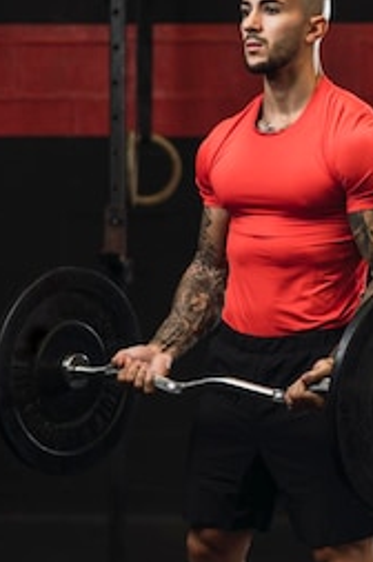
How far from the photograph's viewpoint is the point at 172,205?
14.6 feet

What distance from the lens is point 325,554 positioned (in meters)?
2.36

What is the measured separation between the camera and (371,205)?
2325mm

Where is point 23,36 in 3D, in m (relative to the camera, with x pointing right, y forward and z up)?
(-0.48, 4.44, 0.72)

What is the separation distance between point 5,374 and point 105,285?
0.92 ft

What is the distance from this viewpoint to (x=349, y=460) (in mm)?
2094

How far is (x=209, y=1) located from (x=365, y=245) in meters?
2.21

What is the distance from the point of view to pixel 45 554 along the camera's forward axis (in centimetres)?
411

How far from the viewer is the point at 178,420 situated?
4.48 m

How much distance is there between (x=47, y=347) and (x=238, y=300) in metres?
0.34

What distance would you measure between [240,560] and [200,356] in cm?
187

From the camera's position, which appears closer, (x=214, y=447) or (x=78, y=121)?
(x=214, y=447)

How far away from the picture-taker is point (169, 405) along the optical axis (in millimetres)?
4498

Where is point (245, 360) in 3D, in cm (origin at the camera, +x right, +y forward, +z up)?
(10, 243, -13)

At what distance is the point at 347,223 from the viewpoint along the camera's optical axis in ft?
7.85

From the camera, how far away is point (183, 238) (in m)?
4.48

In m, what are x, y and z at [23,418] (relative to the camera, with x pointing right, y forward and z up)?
(-0.27, 2.53, -0.23)

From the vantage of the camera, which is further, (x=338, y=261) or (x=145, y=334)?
(x=145, y=334)

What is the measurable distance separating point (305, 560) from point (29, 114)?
5.07 ft

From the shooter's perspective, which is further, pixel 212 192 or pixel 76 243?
pixel 76 243

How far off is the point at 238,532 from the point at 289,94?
736 mm
